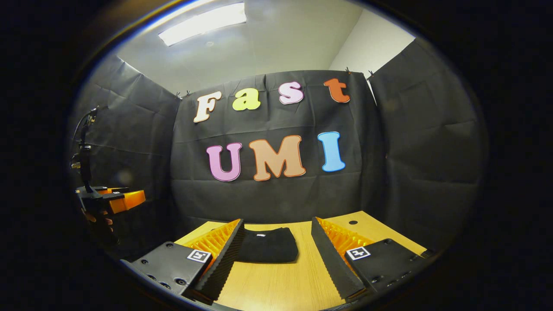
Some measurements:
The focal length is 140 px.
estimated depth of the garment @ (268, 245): 56.1 cm
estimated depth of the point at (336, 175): 87.7 cm
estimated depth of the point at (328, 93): 92.6 cm
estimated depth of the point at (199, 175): 100.4 cm
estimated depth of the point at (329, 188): 87.7 cm
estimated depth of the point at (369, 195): 83.4 cm
